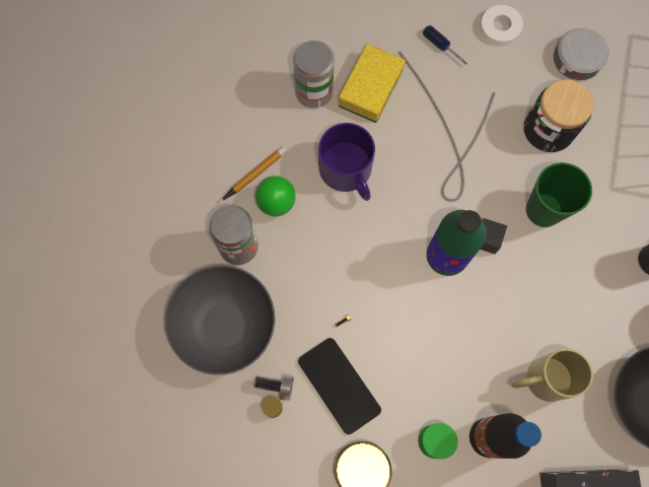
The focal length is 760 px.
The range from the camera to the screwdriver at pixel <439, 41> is 4.4 feet.
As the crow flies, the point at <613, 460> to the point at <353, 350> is 1.4 feet.
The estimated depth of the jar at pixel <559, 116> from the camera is 3.9 feet.
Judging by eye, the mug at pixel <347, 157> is 4.2 feet from the camera.
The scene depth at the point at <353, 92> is 4.2 feet.
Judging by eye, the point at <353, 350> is 4.0 feet from the camera.
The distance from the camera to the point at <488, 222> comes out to 4.0 feet.
